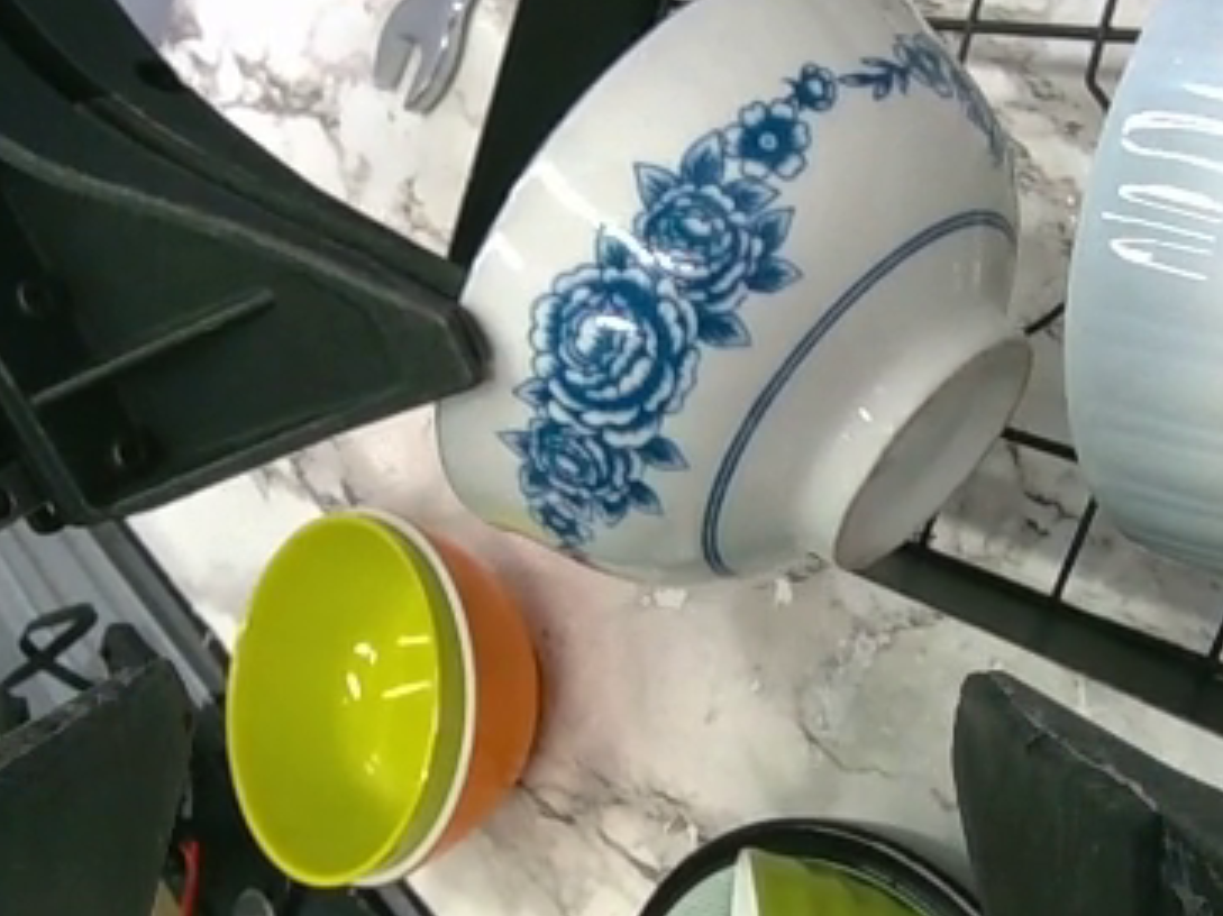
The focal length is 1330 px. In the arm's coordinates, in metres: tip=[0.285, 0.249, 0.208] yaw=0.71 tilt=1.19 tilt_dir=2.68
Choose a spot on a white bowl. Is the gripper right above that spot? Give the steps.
White bowl: pixel (742, 284)
Going straight down, the gripper lands at: (1184, 712)
Error right in the image ≈ 0.001 m
Error up in the image ≈ 0.057 m
Image right, in the arm's axes = (cos(yaw), sin(yaw)) = (cos(0.71), sin(0.71)) = (0.758, 0.652)
Image up, in the arm's axes = (-sin(yaw), cos(yaw)) = (-0.652, 0.758)
Move = error right · image right + error up · image up = 0.001 · (0.758, 0.652) + 0.057 · (-0.652, 0.758) = (-0.036, 0.044) m
Goal = tip + move = (0.285, 0.249) + (-0.036, 0.044) = (0.249, 0.293) m
Length of the move = √((-0.036)² + 0.044²) = 0.057 m
Lined up (within 0.02 m)? 0.057 ≥ 0.02, so no
